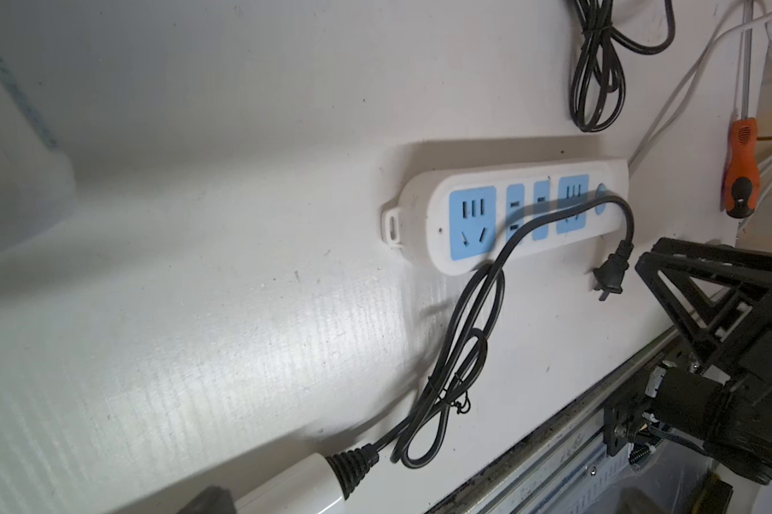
What is the distance that the fingertips are from the black plug @ (608,272)? A rough figure will do. 291 mm
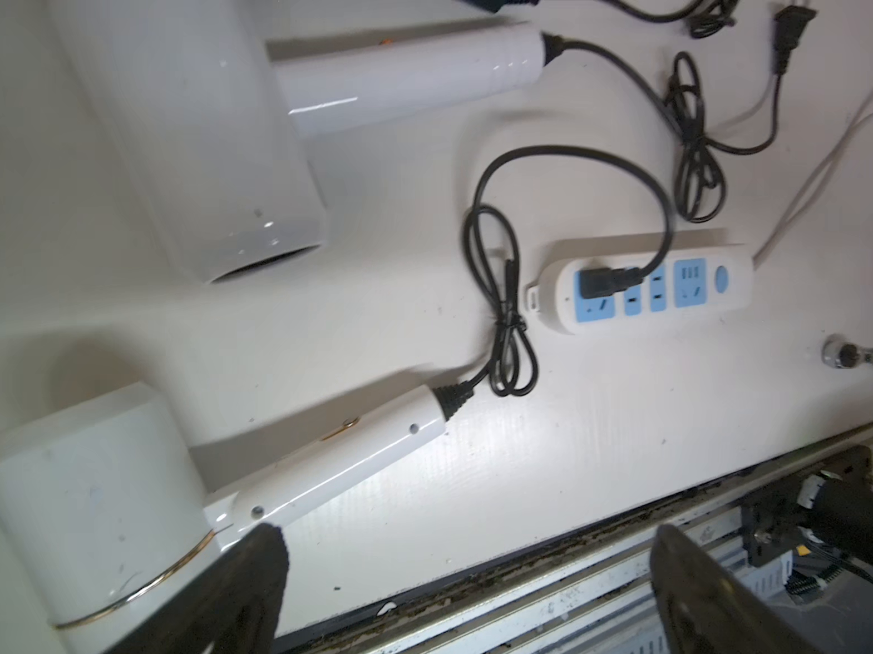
What is the distance that the fingertips are from the black plug @ (600,281)? A rough figure will do. 201 mm
